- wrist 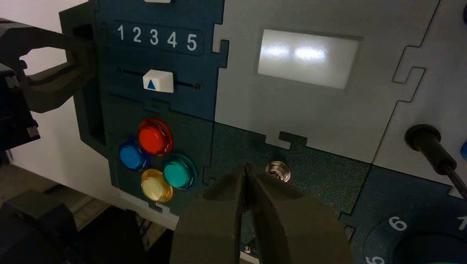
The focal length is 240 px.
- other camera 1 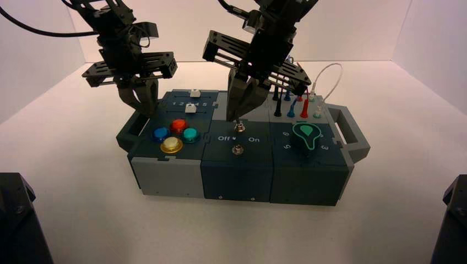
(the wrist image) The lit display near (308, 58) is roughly 0.025 meters across.
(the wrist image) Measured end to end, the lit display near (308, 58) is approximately 0.051 meters.
